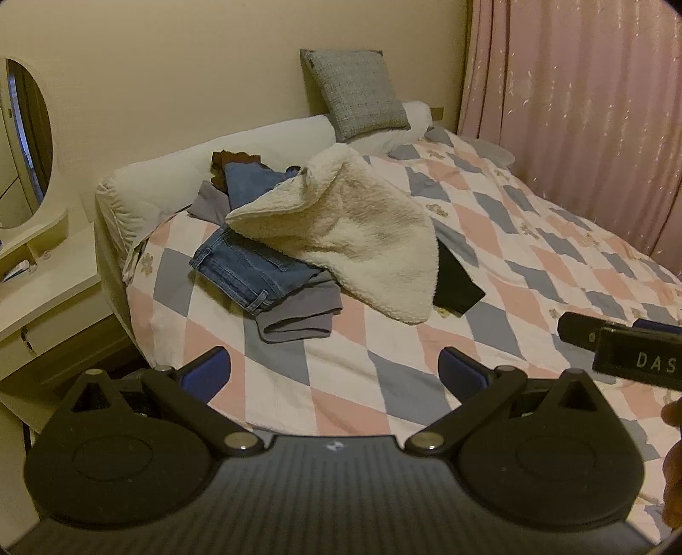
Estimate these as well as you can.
From where this photo was taken, how far away is the fluffy cream fleece jacket at pixel 354,239? Measure in centimeters. Tell me briefly.
66.2 cm.
In this photo, does the square grey cushion at pixel 358,94 lie less than 150 cm from the point the shot was taken from?
yes
Which object has the greater depth, the grey cloth garment at pixel 299,312 or the black garment at pixel 456,286? Tell me briefly.
The black garment is farther.
How far does pixel 330,346 sit from the grey cloth garment at pixel 299,312? Measure in centimeters. Tell me briefly.
They're about 8.7 cm apart.
Could you estimate how far pixel 330,346 is from the camera? Measure in centimeters. Tell me briefly.
56.4 cm or so.
